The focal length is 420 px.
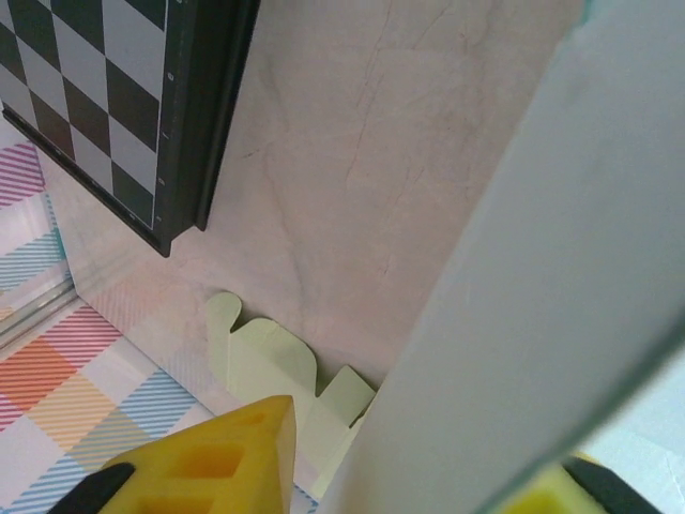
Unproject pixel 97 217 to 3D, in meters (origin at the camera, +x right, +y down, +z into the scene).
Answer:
(-0.265, -0.045, 0.462)

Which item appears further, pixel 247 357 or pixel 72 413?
pixel 72 413

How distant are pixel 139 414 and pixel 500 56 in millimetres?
724

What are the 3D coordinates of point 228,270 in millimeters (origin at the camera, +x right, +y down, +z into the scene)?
(-97, 11, 373)

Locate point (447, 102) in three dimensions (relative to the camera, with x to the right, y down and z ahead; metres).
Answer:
(0.048, -0.068, 0.183)

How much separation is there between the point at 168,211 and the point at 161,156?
4.5 cm

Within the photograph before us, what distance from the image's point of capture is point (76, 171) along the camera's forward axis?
1.066 ft

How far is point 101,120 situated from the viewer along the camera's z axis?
265 mm

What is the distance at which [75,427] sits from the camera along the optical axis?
636 mm

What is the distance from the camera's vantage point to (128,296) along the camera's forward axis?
55.6 centimetres

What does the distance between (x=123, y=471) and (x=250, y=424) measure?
0.071 ft

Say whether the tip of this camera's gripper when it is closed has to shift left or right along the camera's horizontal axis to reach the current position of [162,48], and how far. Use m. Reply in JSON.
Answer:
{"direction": "left", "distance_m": 0.086}

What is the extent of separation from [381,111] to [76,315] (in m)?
0.721

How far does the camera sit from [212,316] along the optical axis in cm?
41.3

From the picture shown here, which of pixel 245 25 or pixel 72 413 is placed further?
pixel 72 413

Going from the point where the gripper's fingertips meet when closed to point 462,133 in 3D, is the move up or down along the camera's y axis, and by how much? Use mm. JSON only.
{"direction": "up", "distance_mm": 91}

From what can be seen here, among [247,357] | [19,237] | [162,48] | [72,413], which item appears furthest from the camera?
[72,413]

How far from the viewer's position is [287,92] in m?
0.227

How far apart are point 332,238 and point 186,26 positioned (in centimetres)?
14.2

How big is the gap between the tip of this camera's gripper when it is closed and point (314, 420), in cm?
33.3

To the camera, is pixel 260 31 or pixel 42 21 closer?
pixel 260 31

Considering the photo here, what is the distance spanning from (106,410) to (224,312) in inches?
16.39

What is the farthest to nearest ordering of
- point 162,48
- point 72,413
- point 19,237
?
1. point 72,413
2. point 19,237
3. point 162,48

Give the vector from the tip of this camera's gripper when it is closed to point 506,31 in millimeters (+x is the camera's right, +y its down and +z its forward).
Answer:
(62, -120, 64)

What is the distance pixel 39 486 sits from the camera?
58.5 centimetres

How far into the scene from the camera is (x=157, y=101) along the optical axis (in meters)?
0.224

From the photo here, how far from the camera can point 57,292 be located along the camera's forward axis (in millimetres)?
701
